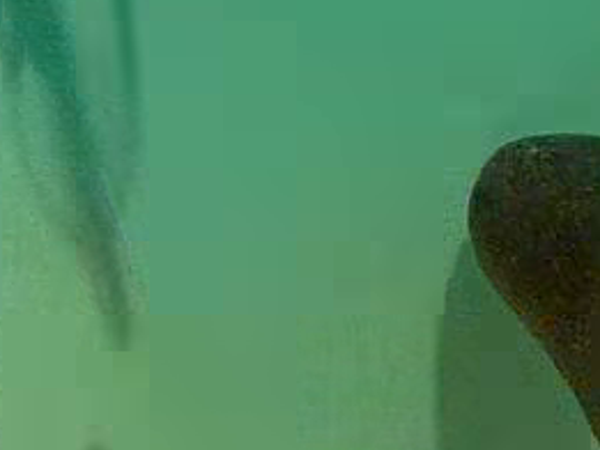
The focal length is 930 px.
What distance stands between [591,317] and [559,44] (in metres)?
0.036

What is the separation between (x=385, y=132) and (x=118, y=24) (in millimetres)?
47

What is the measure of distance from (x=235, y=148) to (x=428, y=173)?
1.28 inches

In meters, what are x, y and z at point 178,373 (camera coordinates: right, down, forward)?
(-0.026, 0.031, 0.197)

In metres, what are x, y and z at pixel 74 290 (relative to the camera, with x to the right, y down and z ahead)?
(-0.048, 0.014, 0.197)

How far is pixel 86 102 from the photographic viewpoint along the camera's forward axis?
160mm

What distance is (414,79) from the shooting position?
125 millimetres

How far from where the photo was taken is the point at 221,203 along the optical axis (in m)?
0.159

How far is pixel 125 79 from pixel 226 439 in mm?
86

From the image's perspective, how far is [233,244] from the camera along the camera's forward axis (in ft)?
0.537

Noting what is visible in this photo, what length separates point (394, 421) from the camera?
16.7 centimetres

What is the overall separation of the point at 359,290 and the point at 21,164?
0.239ft

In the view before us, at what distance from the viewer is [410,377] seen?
15.9cm

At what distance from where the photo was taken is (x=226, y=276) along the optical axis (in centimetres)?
17.0

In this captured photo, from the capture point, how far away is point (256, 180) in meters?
0.151

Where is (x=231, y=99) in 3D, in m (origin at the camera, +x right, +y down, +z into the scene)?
(-0.011, -0.019, 0.143)

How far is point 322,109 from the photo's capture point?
0.444 ft
